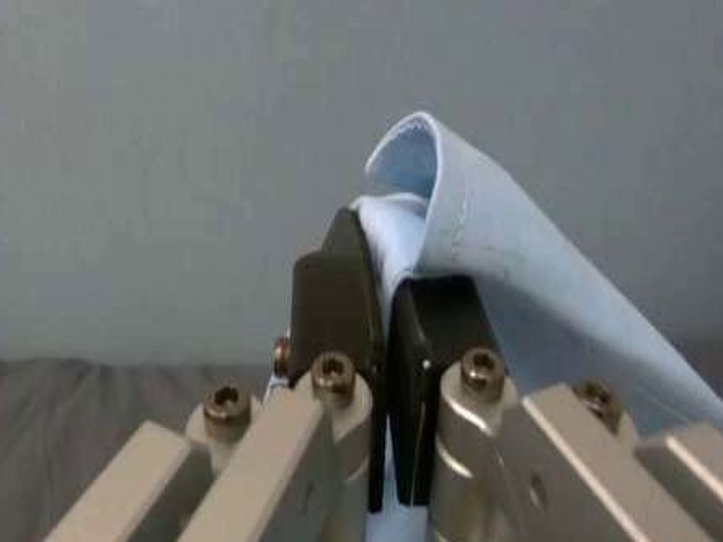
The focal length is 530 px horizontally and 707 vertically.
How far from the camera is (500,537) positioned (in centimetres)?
9.5

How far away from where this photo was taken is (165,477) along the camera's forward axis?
7.0 cm

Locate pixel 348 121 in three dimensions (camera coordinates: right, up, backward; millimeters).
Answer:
(-14, 110, -518)

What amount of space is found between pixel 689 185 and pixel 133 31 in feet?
1.823

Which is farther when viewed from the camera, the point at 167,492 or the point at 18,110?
the point at 18,110

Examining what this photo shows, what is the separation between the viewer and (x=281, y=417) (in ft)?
0.258

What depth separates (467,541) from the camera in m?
0.097

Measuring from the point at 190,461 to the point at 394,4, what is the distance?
0.458 m

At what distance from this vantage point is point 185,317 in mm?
592

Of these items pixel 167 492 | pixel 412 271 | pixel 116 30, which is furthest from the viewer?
pixel 116 30

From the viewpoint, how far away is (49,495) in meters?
0.446

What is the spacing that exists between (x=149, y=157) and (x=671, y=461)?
532 mm

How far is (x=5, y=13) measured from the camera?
473 mm

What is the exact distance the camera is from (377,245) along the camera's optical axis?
0.126 meters

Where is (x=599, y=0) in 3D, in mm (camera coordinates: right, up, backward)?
(211, 181, -484)

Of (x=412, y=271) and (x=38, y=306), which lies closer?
(x=412, y=271)

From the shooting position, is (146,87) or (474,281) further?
(146,87)

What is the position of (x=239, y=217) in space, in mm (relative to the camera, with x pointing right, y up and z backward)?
(-131, 42, -551)

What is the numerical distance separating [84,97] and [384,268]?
1.620ft

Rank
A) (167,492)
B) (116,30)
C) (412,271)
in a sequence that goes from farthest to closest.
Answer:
(116,30) → (412,271) → (167,492)

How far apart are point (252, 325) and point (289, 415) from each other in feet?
1.743

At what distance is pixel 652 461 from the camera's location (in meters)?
0.078

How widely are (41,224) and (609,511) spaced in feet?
2.033
